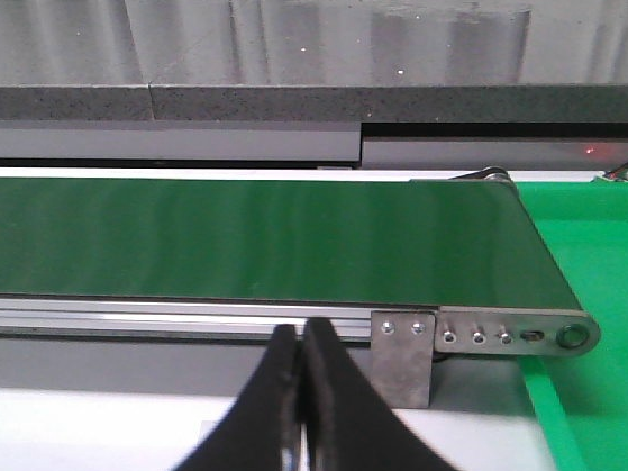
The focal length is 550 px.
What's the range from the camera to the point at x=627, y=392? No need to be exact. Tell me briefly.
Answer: From the lens, the point at x=627, y=392 is about 32 cm away.
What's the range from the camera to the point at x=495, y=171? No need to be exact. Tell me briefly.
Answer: From the lens, the point at x=495, y=171 is about 56 cm away.
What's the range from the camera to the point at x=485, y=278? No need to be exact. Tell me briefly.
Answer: From the lens, the point at x=485, y=278 is about 31 cm away.
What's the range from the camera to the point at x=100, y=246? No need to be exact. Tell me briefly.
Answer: From the lens, the point at x=100, y=246 is about 35 cm away.
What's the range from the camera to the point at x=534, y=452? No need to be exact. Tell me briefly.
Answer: From the lens, the point at x=534, y=452 is about 29 cm away.
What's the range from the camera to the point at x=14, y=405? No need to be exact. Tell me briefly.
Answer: From the lens, the point at x=14, y=405 is about 33 cm away.
